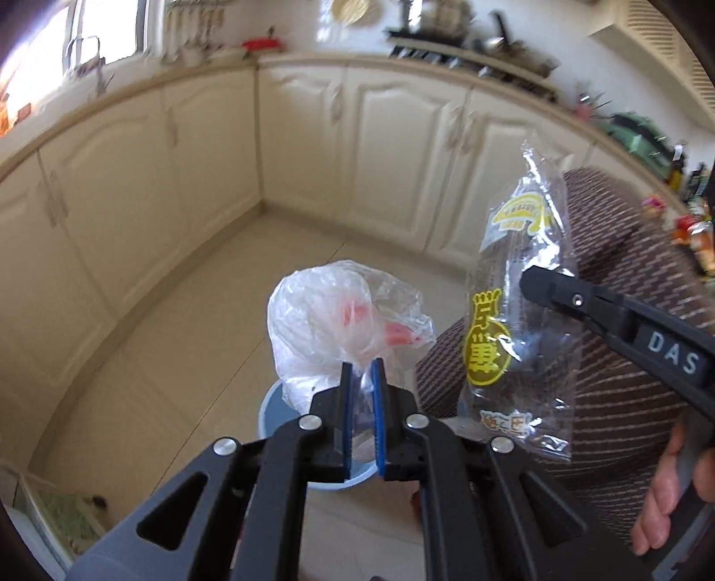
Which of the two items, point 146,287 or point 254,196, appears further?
point 254,196

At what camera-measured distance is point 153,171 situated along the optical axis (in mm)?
615

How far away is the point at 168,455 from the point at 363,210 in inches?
42.80

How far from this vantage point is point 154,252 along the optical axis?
759 mm

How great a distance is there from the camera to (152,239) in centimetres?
73.0

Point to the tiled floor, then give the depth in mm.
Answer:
(201, 322), 839 mm

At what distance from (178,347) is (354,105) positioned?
1.000 m

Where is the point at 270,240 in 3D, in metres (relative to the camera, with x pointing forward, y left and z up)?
(1.163, 0.397, 0.261)

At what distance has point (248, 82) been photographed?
2.498 feet

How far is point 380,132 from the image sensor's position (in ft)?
2.623

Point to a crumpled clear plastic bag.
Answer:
(339, 322)

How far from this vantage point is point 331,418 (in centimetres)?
8.3

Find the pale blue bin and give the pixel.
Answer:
[272,410]

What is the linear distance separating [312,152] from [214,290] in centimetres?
65.4

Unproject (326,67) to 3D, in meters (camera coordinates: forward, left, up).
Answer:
(0.682, 0.113, 0.788)

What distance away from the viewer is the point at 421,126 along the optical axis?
2.396 ft

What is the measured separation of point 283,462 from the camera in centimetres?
6.1

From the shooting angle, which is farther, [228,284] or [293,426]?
[228,284]

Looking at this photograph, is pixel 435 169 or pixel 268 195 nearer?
pixel 435 169

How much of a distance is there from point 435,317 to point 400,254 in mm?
322
